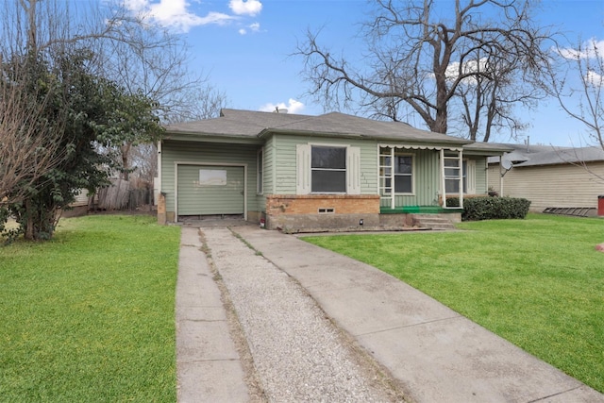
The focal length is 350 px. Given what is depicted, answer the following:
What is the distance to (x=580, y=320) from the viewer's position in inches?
127

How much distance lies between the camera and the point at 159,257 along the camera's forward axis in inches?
229

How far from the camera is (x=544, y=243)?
295 inches

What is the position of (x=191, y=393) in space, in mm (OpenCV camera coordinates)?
(-678, 1171, 2113)

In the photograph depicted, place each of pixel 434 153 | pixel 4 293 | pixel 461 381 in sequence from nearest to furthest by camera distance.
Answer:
1. pixel 461 381
2. pixel 4 293
3. pixel 434 153

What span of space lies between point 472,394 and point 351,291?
2.03 m

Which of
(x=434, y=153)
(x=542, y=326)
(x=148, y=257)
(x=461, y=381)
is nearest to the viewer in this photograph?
(x=461, y=381)

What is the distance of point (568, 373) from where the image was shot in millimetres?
2395

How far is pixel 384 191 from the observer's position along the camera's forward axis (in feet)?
42.0

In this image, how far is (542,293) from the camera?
402 cm

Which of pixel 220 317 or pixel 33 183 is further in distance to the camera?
pixel 33 183

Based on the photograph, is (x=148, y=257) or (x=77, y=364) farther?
(x=148, y=257)

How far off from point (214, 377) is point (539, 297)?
3.59 meters

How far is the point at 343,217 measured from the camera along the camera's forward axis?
1093 centimetres

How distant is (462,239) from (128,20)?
11.9 m

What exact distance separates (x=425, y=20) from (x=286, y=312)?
2419 cm

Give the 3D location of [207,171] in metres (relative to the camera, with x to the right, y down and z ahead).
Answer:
(-3.46, -1.10, 12.61)

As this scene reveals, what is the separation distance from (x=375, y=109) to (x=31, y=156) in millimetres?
23047

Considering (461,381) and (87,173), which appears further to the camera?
(87,173)

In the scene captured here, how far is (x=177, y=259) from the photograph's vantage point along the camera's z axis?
5.81 metres

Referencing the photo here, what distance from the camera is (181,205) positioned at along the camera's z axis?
12.4m

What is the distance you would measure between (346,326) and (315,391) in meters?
1.04

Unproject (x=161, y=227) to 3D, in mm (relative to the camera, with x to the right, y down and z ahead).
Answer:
(-4061, 766, 10016)
